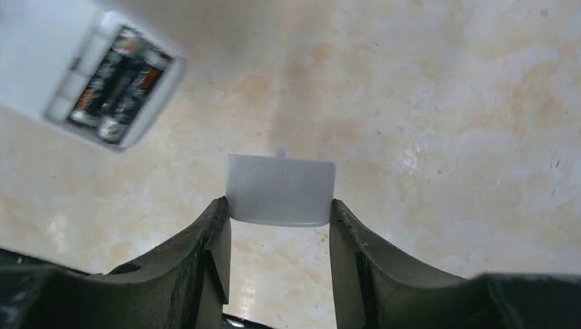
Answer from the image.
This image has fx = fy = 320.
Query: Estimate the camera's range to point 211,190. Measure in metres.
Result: 0.224 m.
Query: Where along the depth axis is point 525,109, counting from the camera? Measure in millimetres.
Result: 185 mm.
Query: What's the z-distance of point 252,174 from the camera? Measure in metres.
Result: 0.138 m.
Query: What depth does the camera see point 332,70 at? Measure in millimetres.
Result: 191 mm.
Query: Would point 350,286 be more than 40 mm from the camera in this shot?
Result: Yes.
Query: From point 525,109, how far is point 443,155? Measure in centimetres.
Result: 5.2 cm.
